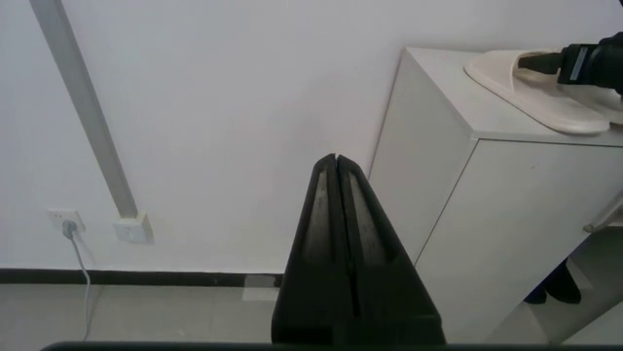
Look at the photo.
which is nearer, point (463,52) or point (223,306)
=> Point (463,52).
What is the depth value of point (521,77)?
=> Depth: 39.8 cm.
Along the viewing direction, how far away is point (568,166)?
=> Maybe 33.1 cm.
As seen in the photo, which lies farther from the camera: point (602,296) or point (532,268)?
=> Point (602,296) is the farther one.
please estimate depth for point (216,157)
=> 61.7 cm, roughly.
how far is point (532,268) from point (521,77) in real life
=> About 27.7 cm apart.
